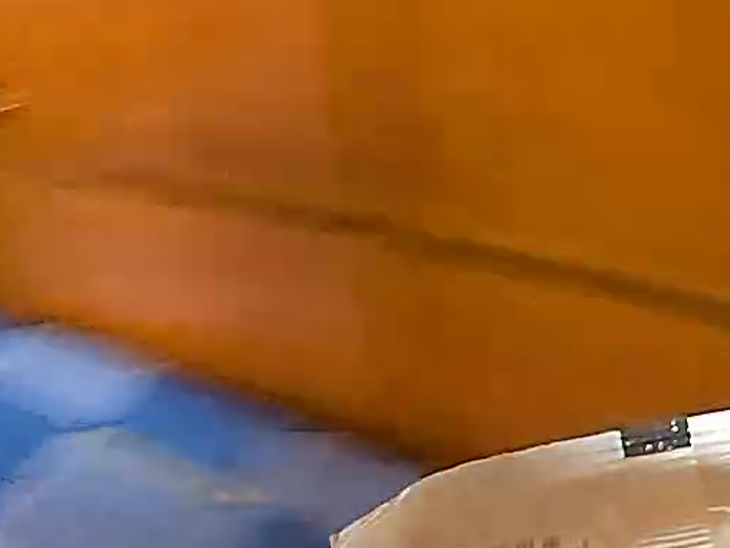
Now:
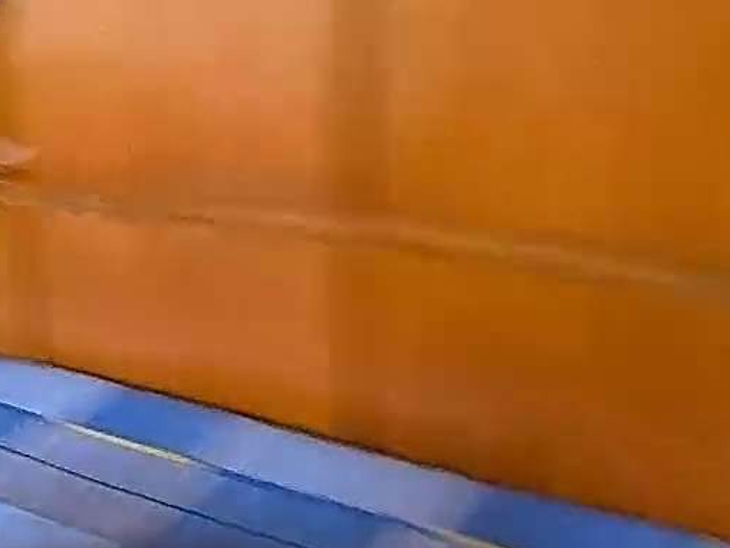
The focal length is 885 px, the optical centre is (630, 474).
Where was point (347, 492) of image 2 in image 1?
hidden
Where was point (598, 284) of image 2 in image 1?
[722, 330]
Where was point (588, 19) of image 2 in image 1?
out of view
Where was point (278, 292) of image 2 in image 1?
[322, 290]
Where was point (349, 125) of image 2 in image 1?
[386, 105]
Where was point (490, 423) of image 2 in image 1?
hidden
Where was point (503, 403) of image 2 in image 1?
hidden
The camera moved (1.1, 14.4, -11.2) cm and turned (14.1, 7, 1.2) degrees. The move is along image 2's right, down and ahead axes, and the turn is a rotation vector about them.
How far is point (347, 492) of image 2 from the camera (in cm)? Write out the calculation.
In image 1: hidden, so can't triangulate
Depth ≈ 54.2 cm
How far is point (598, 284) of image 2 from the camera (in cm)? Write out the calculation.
In image 1: (722, 330)
Lens distortion: small
Without the rotation = (722, 330) rotated by (-14.1, -7, -1.2) degrees = (612, 549)
Disparity in y = 549 - 284 = 265 px
Pixels from centre = 549 - 474 = 75 px
Depth = (focal length × move down - pixels from centre × move ahead) / disparity = (885 × 14.4 - 75 × (-11.2)) / 265 = (12744 - (-840)) / 265 = 13584 / 265 = 51.3 cm
